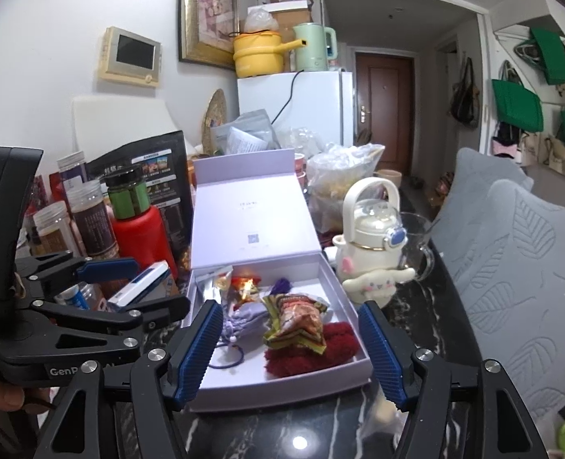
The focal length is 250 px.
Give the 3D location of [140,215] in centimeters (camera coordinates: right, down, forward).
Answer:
(-23.8, -2.5, 37.3)

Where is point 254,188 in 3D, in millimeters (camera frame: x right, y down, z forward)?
(-59, -86, 521)

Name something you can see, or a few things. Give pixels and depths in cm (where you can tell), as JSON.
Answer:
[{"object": "glass mug", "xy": [414, 239]}, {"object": "pouch", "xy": [243, 319], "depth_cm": 29.8}]

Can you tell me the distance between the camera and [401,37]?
7.279 feet

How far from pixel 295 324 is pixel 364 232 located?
0.143 m

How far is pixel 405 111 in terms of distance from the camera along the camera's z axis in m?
3.209

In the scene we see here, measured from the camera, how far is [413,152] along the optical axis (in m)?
3.373

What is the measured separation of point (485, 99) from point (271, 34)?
5.060 ft

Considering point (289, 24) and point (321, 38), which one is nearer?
point (321, 38)

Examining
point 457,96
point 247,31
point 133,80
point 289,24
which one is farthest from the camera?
point 457,96

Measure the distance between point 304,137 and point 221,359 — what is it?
0.698 metres

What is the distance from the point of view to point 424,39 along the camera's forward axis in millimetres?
2068

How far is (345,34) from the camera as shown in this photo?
8.115ft

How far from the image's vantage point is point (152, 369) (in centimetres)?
6.7

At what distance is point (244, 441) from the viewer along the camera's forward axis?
0.198 metres

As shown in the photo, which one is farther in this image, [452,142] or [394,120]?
[394,120]

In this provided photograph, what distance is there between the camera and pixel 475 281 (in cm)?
39.6

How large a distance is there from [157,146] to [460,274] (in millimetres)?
700
